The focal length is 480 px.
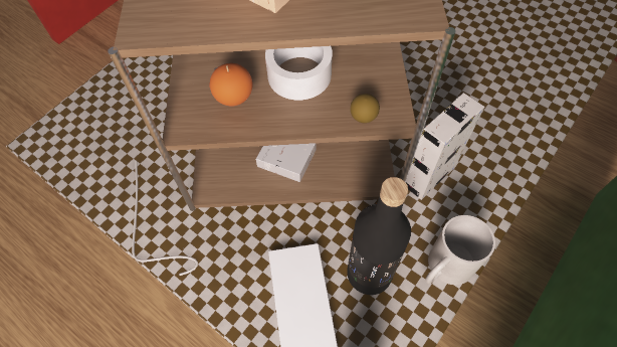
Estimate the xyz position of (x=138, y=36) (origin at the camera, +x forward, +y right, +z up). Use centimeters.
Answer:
(54.0, -19.5, 15.7)

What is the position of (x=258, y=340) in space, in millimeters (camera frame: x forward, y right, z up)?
(765, -80, -266)

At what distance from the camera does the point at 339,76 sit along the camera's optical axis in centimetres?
76.2

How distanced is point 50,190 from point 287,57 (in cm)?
137.1

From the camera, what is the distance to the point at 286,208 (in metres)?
0.880

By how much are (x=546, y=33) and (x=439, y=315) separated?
0.693m

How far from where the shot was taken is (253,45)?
53.7cm

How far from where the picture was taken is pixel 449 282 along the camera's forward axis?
0.799m

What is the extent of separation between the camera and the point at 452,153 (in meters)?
0.815

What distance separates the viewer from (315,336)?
74.6 cm

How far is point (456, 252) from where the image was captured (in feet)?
2.725

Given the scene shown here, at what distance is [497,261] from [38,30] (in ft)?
7.155

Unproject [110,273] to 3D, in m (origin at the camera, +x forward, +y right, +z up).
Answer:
(1.591, -0.670, -0.336)

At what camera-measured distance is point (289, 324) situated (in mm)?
755

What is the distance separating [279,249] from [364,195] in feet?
0.607

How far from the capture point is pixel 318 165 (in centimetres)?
91.1
